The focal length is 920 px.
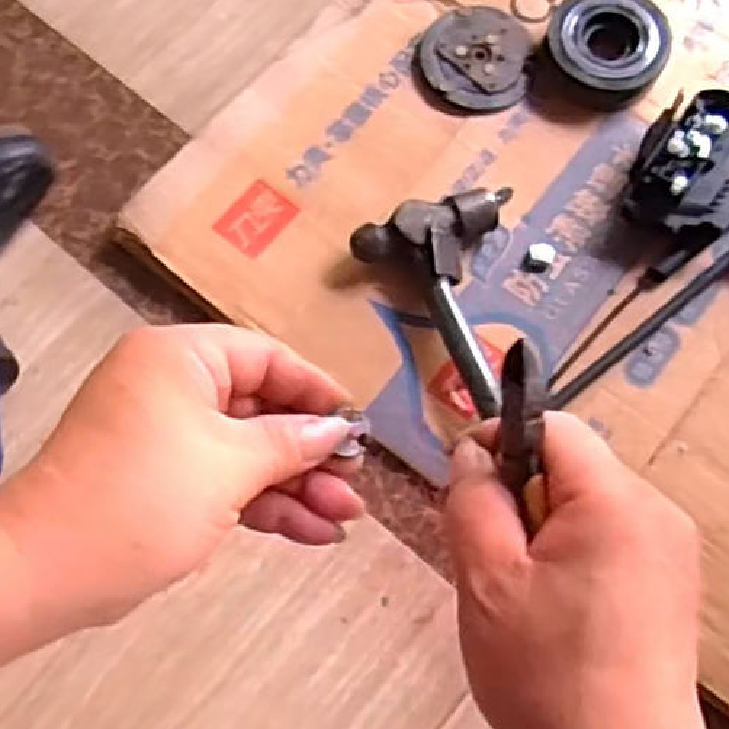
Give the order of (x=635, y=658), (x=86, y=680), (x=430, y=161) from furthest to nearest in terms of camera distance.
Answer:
(x=430, y=161) → (x=86, y=680) → (x=635, y=658)

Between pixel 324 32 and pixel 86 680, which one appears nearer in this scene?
pixel 86 680

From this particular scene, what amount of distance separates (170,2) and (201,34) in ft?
0.165

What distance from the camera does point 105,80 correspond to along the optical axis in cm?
84.2

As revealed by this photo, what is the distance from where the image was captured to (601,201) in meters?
0.780

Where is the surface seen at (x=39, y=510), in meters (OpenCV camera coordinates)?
(-0.092, 0.041, 0.262)

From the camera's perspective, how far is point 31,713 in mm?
686

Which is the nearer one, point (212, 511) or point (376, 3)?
point (212, 511)

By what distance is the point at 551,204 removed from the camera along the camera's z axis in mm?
787

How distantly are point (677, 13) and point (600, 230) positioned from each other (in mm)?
236

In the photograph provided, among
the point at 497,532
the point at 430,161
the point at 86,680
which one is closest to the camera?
the point at 497,532

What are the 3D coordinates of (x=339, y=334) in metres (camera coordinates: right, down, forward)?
(-0.020, -0.024, 0.736)

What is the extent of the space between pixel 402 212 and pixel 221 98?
0.764ft

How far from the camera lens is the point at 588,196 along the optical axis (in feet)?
2.568

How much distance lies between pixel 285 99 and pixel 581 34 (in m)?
0.265

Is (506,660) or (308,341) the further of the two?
(308,341)

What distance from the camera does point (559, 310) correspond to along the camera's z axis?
2.484 feet

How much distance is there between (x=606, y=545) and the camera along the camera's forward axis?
0.267m

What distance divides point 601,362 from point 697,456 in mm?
100

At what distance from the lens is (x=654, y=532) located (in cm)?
27.1

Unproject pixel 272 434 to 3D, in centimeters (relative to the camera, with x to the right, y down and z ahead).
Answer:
(-3.1, 2.4, 31.3)

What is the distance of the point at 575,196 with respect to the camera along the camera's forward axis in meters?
0.785

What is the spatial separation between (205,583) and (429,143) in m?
0.411
